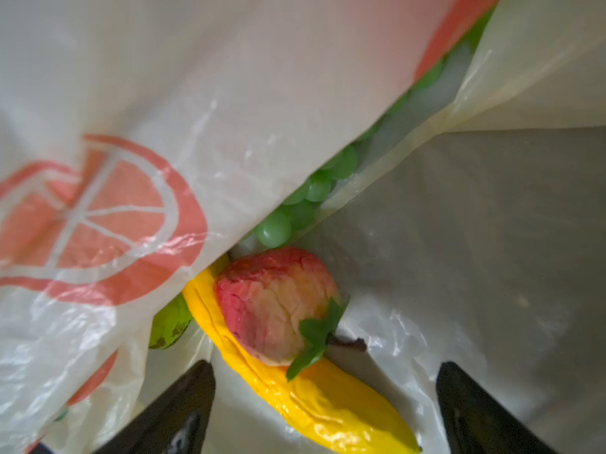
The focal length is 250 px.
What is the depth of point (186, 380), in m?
0.080
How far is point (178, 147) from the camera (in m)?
0.060
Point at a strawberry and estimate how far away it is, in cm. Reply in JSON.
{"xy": [269, 303], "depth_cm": 10.8}
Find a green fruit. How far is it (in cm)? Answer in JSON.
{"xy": [171, 322], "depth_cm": 16.1}
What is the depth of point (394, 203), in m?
0.130
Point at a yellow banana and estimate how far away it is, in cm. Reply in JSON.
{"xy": [324, 396], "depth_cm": 12.1}
